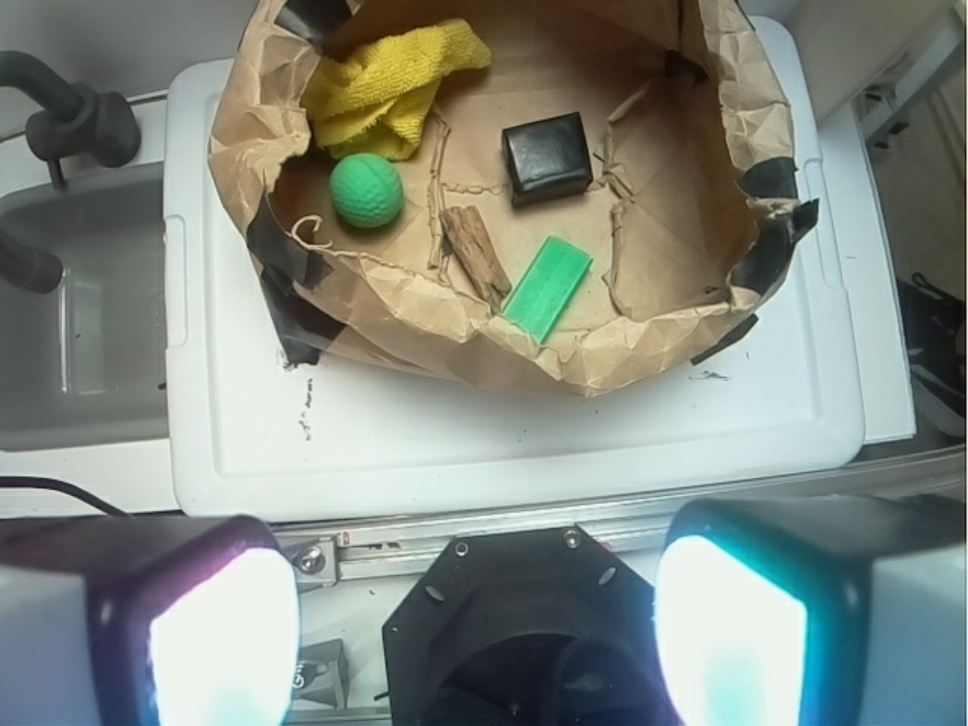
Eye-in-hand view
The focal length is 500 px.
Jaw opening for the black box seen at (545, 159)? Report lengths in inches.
about 2 in
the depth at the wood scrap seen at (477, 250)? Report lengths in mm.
about 280 mm
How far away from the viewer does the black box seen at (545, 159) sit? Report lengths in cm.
about 28 cm
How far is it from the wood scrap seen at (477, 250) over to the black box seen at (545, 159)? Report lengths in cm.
about 6 cm
